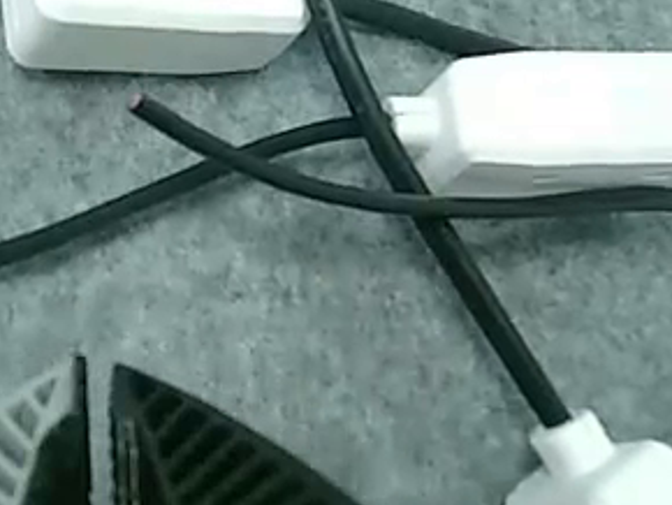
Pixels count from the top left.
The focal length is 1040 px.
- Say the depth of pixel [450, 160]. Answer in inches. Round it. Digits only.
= 7
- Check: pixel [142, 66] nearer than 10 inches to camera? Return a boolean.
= true
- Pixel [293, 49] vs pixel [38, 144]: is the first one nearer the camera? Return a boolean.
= false
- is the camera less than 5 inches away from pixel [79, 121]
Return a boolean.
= false
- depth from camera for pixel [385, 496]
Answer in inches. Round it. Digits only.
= 7
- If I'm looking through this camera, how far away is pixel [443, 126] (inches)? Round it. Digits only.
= 7
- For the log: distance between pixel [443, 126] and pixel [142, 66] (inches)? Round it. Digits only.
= 2
